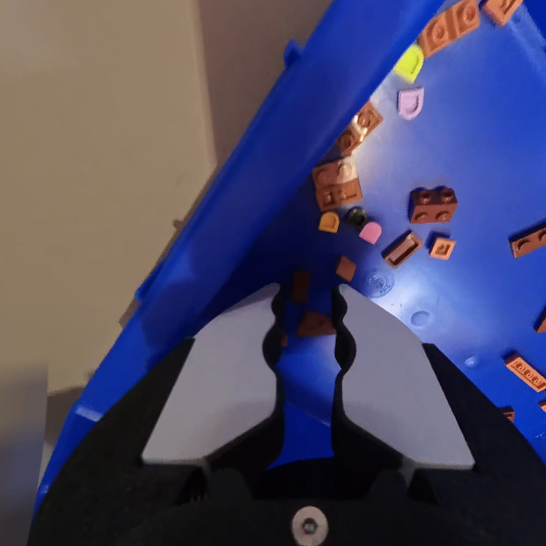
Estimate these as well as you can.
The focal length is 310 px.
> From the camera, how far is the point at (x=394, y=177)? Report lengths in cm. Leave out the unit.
12
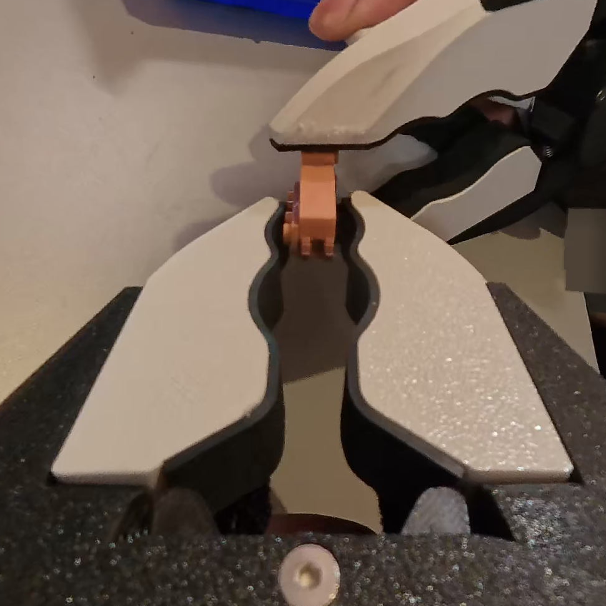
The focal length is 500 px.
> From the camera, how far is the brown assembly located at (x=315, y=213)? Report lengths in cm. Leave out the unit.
11
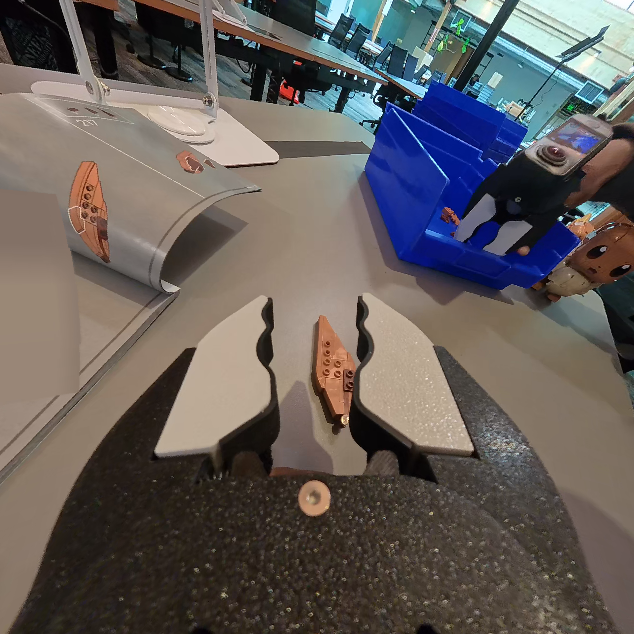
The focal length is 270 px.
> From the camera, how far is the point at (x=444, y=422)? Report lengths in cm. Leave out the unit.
7
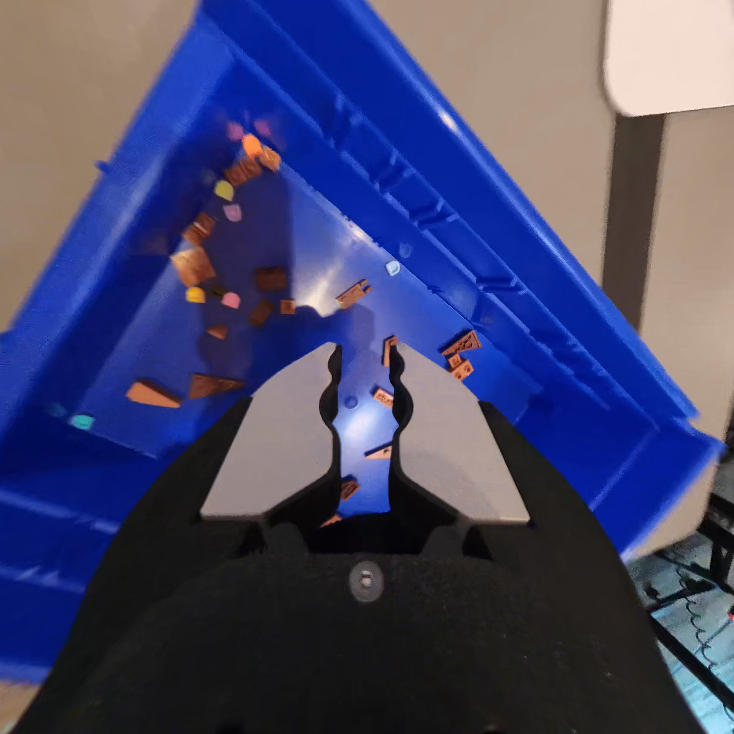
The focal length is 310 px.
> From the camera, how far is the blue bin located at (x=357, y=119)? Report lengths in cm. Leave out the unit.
10
